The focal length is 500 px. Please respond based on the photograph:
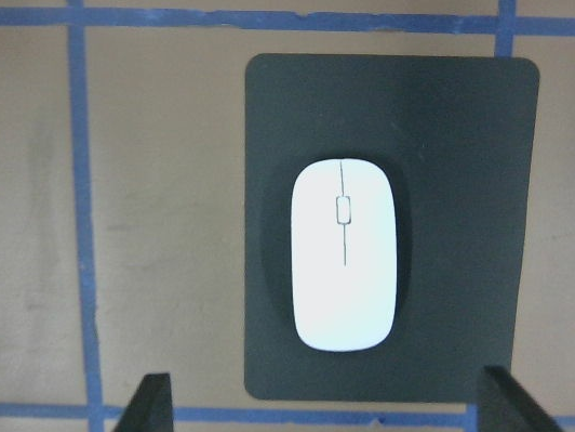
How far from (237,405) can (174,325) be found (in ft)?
0.212

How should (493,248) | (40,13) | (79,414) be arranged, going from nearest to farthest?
1. (40,13)
2. (493,248)
3. (79,414)

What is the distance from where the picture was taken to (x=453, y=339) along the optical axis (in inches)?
12.12

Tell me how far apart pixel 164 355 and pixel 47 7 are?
21.0 cm

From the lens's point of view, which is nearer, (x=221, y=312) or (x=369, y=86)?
(x=369, y=86)

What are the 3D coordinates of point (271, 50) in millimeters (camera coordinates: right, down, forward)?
(-9, -91, 274)

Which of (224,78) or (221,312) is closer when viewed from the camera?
(224,78)

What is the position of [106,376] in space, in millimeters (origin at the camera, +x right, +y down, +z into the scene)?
(-112, 99, 312)

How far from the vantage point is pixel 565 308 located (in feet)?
0.998

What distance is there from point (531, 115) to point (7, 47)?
29.4cm

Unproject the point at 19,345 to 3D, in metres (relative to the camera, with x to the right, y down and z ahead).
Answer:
(-0.163, 0.079, 0.308)

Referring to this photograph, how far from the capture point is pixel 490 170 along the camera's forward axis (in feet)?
0.942

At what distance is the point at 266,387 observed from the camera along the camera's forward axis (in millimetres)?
314

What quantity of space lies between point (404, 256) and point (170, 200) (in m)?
0.141

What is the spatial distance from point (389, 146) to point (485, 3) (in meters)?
0.092

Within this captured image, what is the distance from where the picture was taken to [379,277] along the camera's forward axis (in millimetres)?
276

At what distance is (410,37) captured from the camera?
0.894ft

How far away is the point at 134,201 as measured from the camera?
0.953 feet

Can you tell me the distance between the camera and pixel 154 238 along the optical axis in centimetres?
29.5

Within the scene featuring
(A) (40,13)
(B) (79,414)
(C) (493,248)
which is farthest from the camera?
(B) (79,414)

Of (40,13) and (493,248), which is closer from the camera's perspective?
(40,13)

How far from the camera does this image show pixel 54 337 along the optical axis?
0.307 metres
